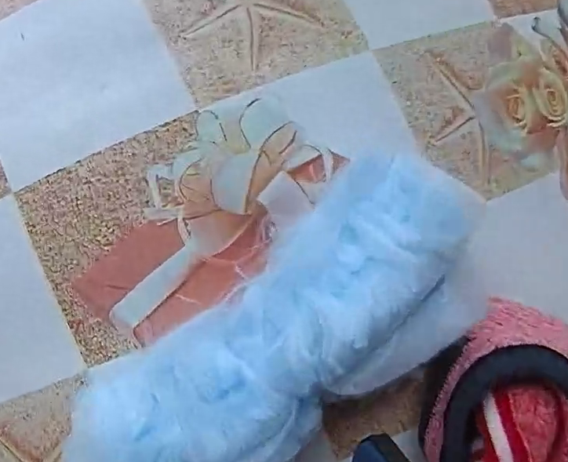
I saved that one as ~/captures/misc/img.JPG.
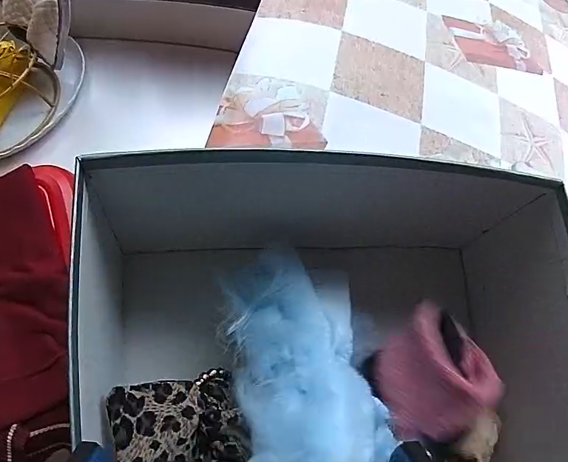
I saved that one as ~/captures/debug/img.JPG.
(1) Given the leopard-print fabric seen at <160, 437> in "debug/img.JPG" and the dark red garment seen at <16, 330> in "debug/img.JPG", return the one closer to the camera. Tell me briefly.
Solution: The leopard-print fabric, by the look of it.
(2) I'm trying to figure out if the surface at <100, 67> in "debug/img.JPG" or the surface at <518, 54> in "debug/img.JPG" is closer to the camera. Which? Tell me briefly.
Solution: Closer: the surface at <518, 54> in "debug/img.JPG"
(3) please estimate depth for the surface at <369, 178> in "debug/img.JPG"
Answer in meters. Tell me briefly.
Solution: Around 0.177 m.
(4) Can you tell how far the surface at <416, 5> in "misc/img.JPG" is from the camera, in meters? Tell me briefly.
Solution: It's roughly 0.167 m from the lens.
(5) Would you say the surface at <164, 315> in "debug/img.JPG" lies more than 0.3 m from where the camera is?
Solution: No.
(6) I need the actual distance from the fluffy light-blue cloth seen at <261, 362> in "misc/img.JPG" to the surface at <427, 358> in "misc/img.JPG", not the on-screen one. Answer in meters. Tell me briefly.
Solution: Looks like 0.048 m.
